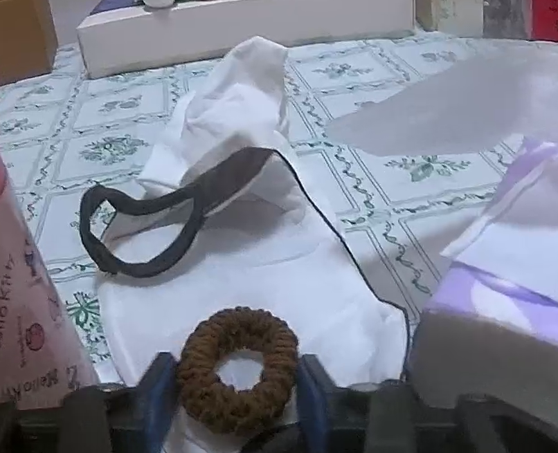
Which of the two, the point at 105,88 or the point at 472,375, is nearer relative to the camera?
the point at 472,375

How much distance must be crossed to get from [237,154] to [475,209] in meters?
0.133

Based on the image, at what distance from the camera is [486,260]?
0.132 metres

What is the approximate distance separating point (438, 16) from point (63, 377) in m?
0.548

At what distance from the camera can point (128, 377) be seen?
7.33 inches

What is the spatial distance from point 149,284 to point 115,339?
1.33 inches

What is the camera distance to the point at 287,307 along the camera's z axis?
0.683 feet

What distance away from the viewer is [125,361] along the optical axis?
193 millimetres

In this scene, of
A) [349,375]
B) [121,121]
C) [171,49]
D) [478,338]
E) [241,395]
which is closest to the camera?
[478,338]

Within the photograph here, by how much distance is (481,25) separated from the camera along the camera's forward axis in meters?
0.536

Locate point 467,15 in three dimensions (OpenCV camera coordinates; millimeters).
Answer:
(220, -242, 532)

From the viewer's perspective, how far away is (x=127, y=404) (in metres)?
0.098

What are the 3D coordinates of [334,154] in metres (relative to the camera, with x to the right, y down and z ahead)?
(0.035, -0.046, 0.328)

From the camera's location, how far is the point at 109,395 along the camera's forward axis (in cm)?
9.6

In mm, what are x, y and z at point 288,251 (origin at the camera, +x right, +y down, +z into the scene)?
(4, 11, 236)

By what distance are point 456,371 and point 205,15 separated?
450 mm

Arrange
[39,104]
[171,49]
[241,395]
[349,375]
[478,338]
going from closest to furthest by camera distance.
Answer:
[478,338]
[241,395]
[349,375]
[39,104]
[171,49]

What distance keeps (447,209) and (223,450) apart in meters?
0.182

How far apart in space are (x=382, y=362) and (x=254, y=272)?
0.243ft

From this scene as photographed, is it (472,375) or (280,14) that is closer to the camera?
(472,375)

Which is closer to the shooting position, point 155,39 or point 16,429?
point 16,429

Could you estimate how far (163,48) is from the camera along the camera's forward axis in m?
0.491

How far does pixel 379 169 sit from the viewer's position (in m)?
0.311
